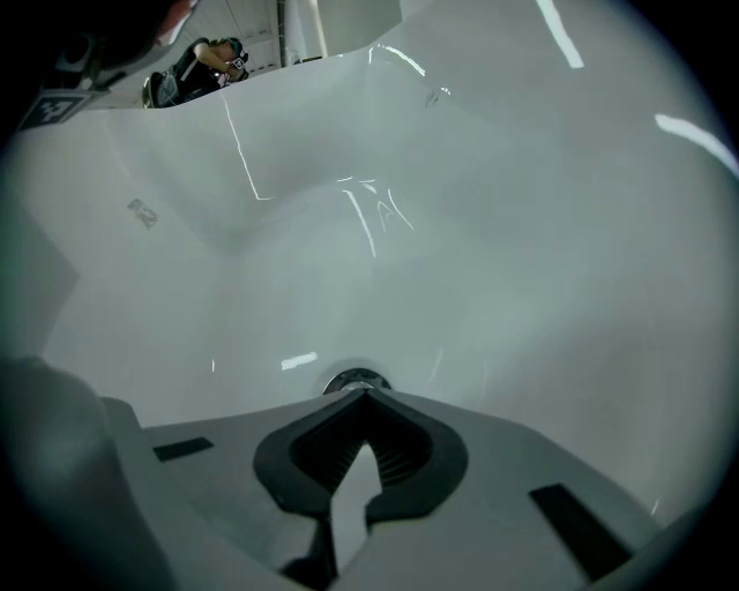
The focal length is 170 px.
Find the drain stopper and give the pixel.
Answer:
[355, 379]

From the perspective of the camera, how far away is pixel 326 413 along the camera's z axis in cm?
7.4
